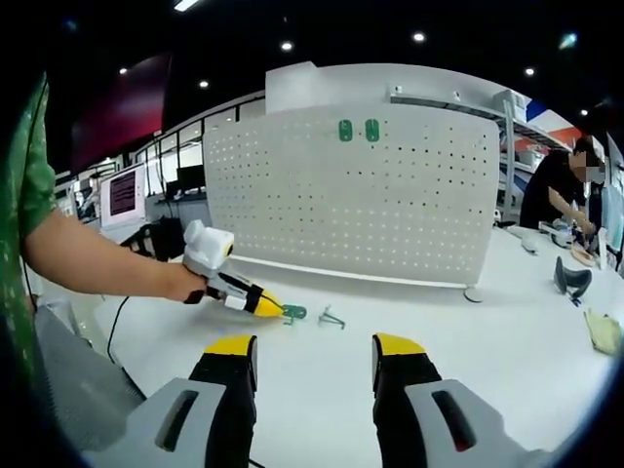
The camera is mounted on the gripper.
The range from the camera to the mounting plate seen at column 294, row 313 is 33.3 centimeters.
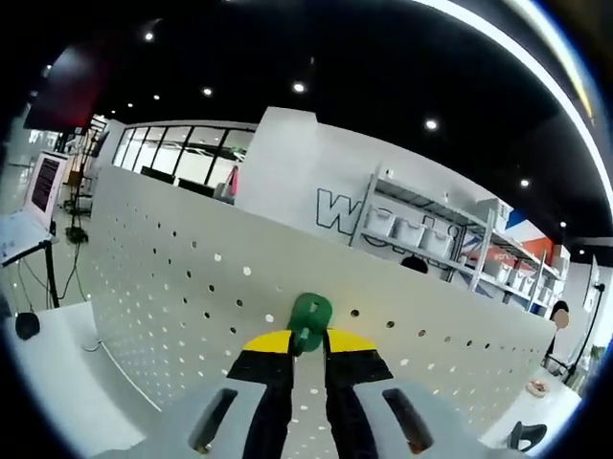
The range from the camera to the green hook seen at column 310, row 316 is 12.3 centimeters.
